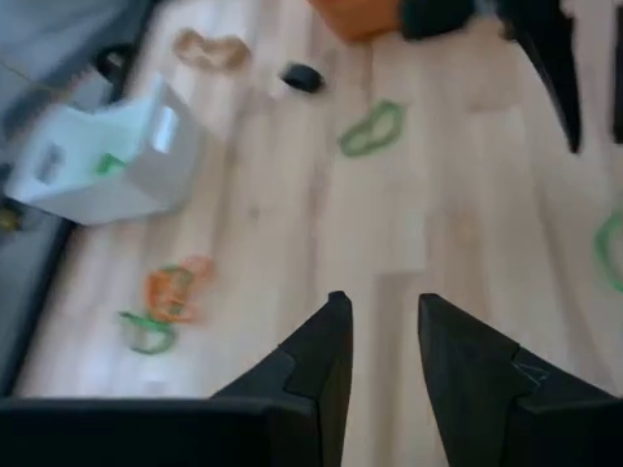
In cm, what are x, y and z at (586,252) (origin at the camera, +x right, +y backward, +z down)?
(18.6, -26.8, 1.3)

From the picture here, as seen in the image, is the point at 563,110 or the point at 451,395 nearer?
the point at 451,395

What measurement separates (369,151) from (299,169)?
7.5 centimetres

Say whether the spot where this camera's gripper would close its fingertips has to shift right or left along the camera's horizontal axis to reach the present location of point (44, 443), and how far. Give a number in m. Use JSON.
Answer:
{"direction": "left", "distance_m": 0.042}

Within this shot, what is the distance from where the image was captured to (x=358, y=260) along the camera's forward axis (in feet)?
1.143

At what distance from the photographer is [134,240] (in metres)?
0.497

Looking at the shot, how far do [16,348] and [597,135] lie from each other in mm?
604

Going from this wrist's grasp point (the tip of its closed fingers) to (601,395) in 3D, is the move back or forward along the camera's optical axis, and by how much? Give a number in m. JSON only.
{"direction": "back", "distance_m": 0.052}

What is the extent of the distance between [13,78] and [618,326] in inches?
164.13

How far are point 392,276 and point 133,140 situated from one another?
416 millimetres

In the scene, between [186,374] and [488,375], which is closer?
[488,375]

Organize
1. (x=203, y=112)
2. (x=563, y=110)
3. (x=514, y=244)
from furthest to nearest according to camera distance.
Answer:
(x=203, y=112) → (x=514, y=244) → (x=563, y=110)

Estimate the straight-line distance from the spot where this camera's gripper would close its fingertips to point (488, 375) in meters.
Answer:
0.046

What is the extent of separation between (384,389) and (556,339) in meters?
0.119

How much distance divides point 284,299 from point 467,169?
0.189 m

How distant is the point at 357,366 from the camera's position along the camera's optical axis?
12.19 inches

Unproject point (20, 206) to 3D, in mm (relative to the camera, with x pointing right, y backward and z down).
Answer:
(-1619, -2476, -148)

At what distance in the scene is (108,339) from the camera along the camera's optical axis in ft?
1.458

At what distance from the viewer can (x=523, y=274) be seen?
28.1 cm

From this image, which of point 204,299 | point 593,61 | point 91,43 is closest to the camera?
point 593,61

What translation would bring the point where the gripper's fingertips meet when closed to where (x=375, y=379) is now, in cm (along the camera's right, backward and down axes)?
(2.7, -19.1, 8.5)

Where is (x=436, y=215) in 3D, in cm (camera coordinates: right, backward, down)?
(10.1, -33.3, -1.4)

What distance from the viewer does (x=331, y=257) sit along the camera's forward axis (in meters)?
0.362

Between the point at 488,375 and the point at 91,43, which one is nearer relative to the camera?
the point at 488,375

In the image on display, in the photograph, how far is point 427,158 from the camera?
361mm

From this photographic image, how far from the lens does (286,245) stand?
15.40 inches

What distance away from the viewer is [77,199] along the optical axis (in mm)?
478
